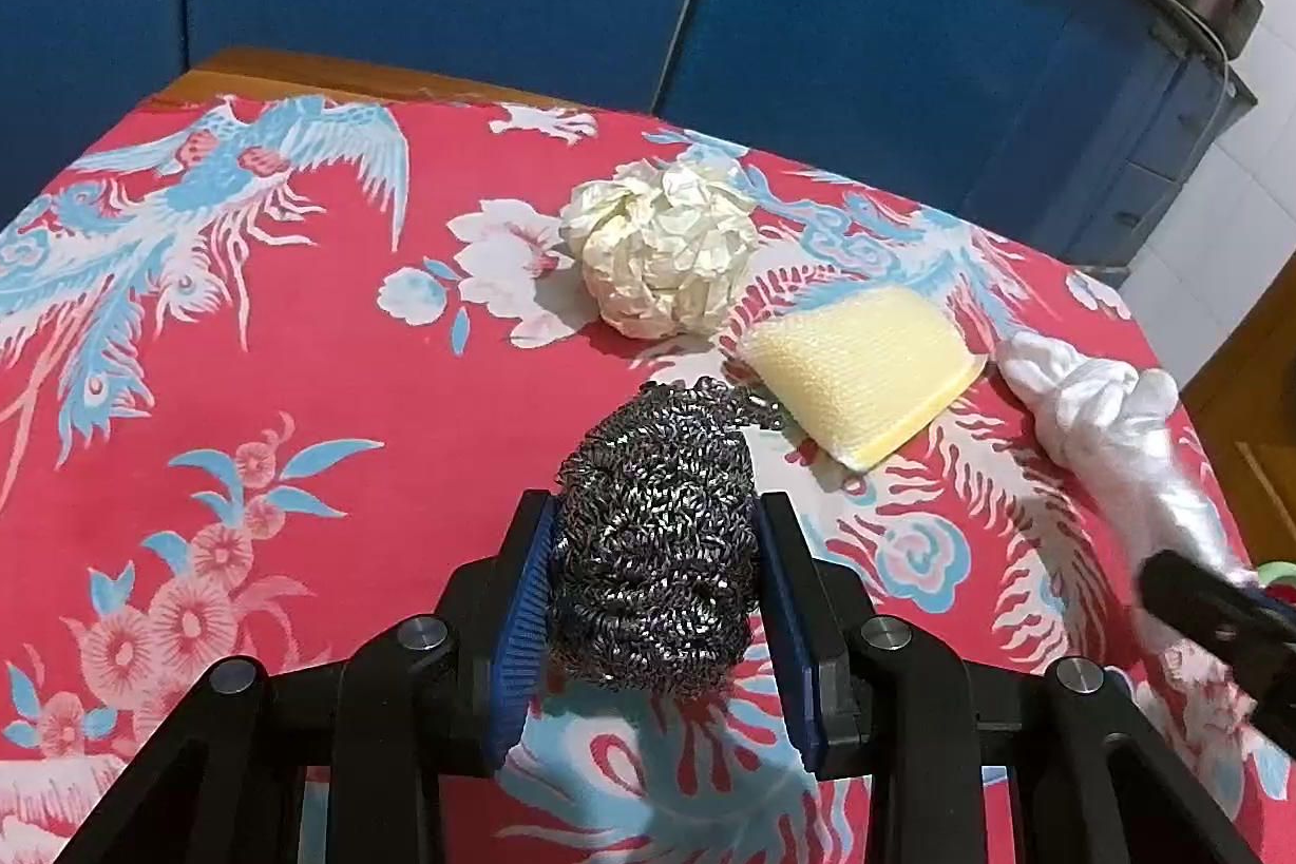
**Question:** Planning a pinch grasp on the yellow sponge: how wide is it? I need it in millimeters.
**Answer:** ~51 mm

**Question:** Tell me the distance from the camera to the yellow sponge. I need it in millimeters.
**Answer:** ~195 mm

